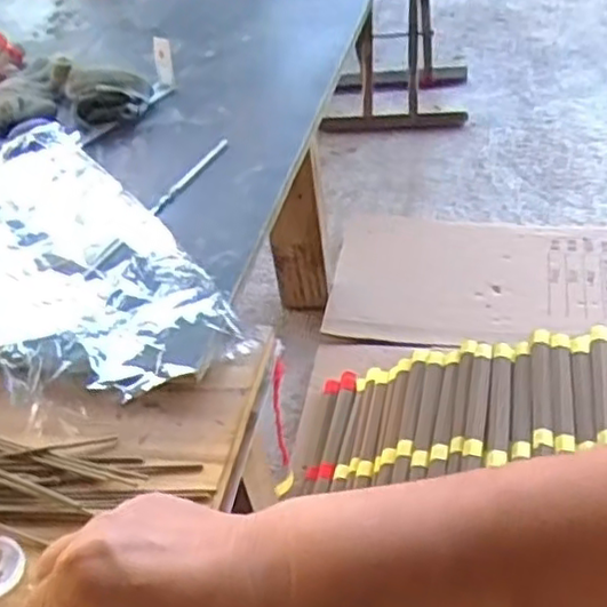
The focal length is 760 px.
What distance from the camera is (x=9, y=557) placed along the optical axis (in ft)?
1.48

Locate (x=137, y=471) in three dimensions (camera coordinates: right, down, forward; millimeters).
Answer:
(-107, 108, 484)

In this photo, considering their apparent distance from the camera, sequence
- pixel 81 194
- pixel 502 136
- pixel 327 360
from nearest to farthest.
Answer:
pixel 81 194 → pixel 327 360 → pixel 502 136

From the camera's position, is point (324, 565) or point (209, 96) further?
point (209, 96)

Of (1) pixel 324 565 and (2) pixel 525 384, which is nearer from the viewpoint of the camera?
(1) pixel 324 565

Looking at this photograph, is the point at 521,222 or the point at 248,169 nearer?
the point at 248,169

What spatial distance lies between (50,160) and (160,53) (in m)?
0.21

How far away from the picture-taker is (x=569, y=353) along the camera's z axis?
34.18 inches

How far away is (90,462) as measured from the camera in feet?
1.62

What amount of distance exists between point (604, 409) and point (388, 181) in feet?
2.34

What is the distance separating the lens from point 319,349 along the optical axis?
3.707 ft

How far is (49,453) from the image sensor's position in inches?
19.87

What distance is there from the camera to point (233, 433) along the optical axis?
1.683 feet

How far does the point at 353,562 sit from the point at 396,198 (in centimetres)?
119.5

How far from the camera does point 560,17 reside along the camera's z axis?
6.603 ft

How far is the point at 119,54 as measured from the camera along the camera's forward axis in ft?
3.33

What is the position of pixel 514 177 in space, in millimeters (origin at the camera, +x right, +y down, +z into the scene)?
(392, -231, 1433)

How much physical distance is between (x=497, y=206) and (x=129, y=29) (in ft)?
2.27

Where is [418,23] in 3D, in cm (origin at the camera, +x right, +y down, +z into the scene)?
(24.8, -59.9, 168.7)

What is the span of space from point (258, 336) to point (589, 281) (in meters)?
0.77

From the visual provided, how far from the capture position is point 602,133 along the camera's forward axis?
59.27 inches

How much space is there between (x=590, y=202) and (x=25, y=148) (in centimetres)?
97.5

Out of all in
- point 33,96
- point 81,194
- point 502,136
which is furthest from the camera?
point 502,136
